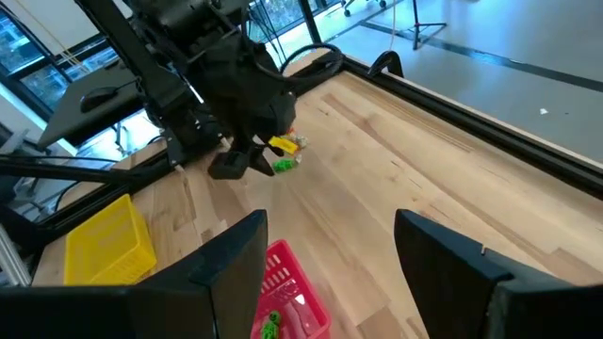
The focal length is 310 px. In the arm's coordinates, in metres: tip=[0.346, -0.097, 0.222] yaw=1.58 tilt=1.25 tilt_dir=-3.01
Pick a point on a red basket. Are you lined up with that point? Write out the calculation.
Red basket: pixel (287, 296)
Where the gripper would land, going straight down: below the image
Error right in the image ≈ -0.117 m
Error up in the image ≈ 0.098 m
Image right, in the arm's axes = (cos(yaw), sin(yaw)) = (cos(1.58), sin(1.58)) = (-0.009, 1.000)
Image up, in the arm's axes = (-sin(yaw), cos(yaw)) = (-1.000, -0.009)
Move = error right × image right + error up × image up = -0.117 × (-0.009, 1.000) + 0.098 × (-1.000, -0.009) = (-0.097, -0.118) m
New position = tip + move = (0.346, -0.097) + (-0.097, -0.118) = (0.249, -0.215) m
Distance to move = √((-0.097)² + (-0.118)²) = 0.153 m
Lined up (within 0.02 m)? 0.153 ≥ 0.02, so no
